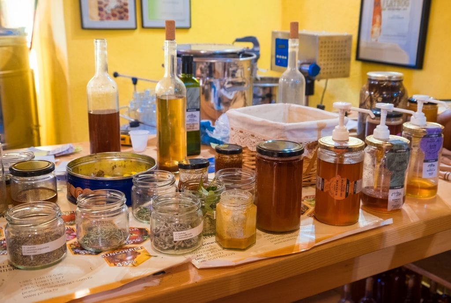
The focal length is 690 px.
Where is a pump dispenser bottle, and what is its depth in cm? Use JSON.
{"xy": [339, 173], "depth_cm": 128.6}
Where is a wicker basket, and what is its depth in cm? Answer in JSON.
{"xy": [281, 129], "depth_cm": 139.1}
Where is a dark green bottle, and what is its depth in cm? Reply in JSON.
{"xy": [191, 106], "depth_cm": 168.4}
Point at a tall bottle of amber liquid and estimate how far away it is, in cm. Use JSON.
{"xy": [170, 109], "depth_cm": 152.9}
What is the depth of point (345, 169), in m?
1.28
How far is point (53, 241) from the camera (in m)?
1.18
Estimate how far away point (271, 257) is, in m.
1.22
